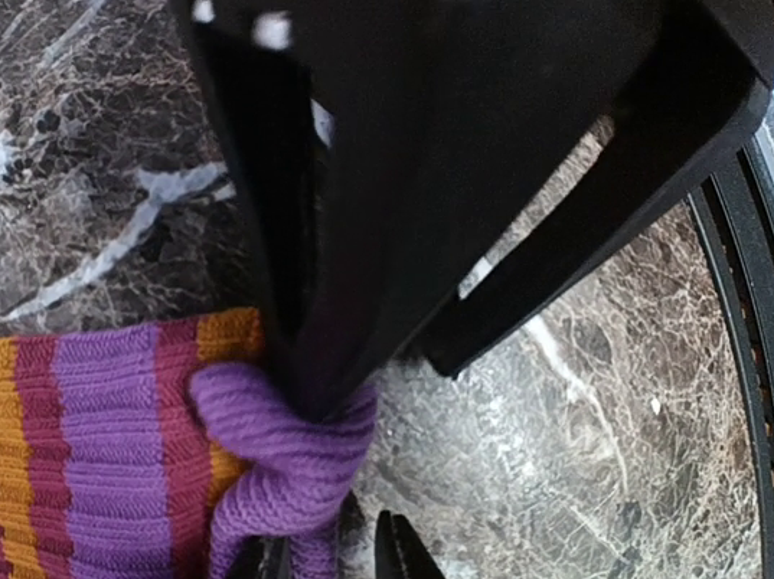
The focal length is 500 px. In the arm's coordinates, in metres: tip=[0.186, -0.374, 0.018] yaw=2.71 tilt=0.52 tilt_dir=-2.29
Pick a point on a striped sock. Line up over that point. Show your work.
Striped sock: pixel (51, 476)
Where the gripper would land: (334, 537)
Offset right in the picture ≈ -0.057 m
Offset up in the picture ≈ 0.013 m
Picture right, in the arm's axes = (cos(yaw), sin(yaw)) = (cos(2.71), sin(2.71)) = (-0.908, 0.418)
Picture up, in the arm's axes = (-sin(yaw), cos(yaw)) = (-0.418, -0.908)
Move = offset right × picture right + offset up × picture up = -0.057 × (-0.908, 0.418) + 0.013 × (-0.418, -0.908) = (0.046, -0.036) m
New position = tip + move = (0.186, -0.374) + (0.046, -0.036) = (0.232, -0.410) m
Length of the move = √(0.046² + (-0.036)²) = 0.058 m
Lined up before the move (within 0.02 m)? 0.058 ≥ 0.02, so no
